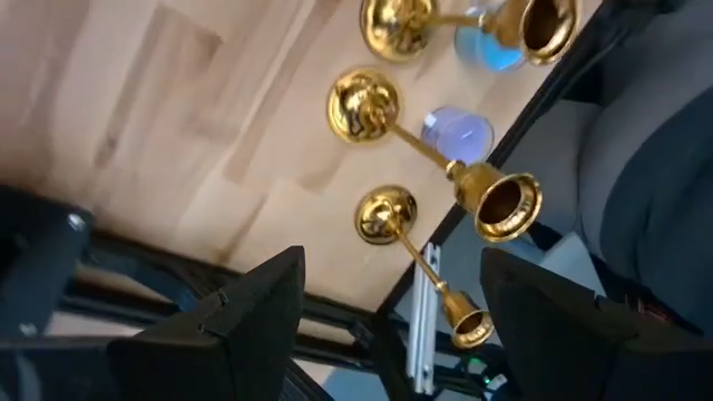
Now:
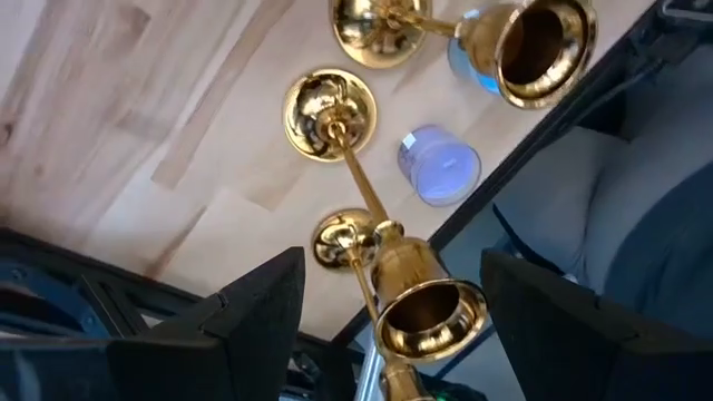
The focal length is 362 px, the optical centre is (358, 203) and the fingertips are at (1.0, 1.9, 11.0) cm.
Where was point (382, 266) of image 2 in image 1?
[463, 186]
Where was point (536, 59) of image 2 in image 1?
[541, 32]
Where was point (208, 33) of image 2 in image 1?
[266, 49]
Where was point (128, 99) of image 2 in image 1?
[204, 110]
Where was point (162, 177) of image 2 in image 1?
[230, 174]
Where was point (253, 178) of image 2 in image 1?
[304, 167]
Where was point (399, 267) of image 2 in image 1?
[475, 183]
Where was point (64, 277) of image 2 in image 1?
[160, 267]
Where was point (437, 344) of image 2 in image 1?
[513, 226]
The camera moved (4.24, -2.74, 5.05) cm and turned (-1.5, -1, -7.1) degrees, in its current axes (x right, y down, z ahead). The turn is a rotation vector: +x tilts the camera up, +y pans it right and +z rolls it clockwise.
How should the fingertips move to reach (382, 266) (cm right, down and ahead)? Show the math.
In image 1: (463, 186)
Lens distortion: small
With the camera's turn undone = (463, 186) rotated by (1.5, 1, 7.1) degrees = (472, 190)
Shift in x = 472 - 382 = 90 px
Pixels from centre = 472 - 358 = 114 px
Depth = (focal length * move right - pixels from centre * move ahead) / shift = (362 * 4.24 - 114 * 5.05) / 90 = (1534.88 - 575.7) / 90 = 959.18 / 90 = 10.7 cm
Right of the camera = (x - centre x) * depth / focal length = (382 - 358) * 10.7 / 362 = 0.7 cm
Down from the camera = (y - centre y) * depth / focal length = (266 - 203) * 10.7 / 362 = 1.9 cm
From the fingertips = (right, down, depth) - fingertips = (0.7, 1.9, 10.7) - (1.0, 1.9, 11.0) = (-0.3, 0.0, -0.3) cm
Would the fingertips close on that exact spot? yes
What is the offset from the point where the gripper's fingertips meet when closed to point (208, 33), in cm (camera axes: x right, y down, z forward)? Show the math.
In image 1: (266, 49)
Lens distortion: small
With the camera's turn undone = (266, 49) rotated by (1.5, 1, 7.1) degrees = (292, 28)
Shift in x = 292 - 208 = 84 px
Pixels from centre = 292 - 358 = -66 px
Depth = (focal length * move right - pixels from centre * move ahead) / shift = (362 * 4.24 - (-66) * 5.05) / 84 = (1534.88 - (-333.3)) / 84 = 1868.18 / 84 = 22.2 cm
Right of the camera = (x - centre x) * depth / focal length = (208 - 358) * 22.2 / 362 = -9.2 cm
Down from the camera = (y - centre y) * depth / focal length = (33 - 203) * 22.2 / 362 = -10.4 cm
From the fingertips = (right, down, depth) - fingertips = (-9.2, -10.4, 22.2) - (1.0, 1.9, 11.0) = (-10.2, -12.3, 11.2) cm
Would the fingertips close on that exact spot? no
